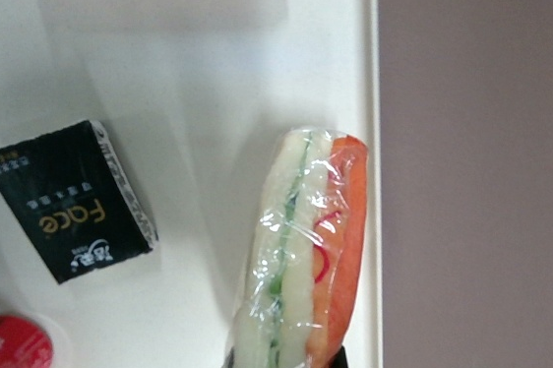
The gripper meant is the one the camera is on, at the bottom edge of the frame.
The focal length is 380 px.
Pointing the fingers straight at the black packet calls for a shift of 11.5 cm left and 7.5 cm up.
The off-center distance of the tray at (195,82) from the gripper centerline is 5.6 cm left.
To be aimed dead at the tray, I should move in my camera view up.
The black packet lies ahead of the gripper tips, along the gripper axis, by 3.9 cm.
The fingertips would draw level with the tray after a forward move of 7.0 cm.
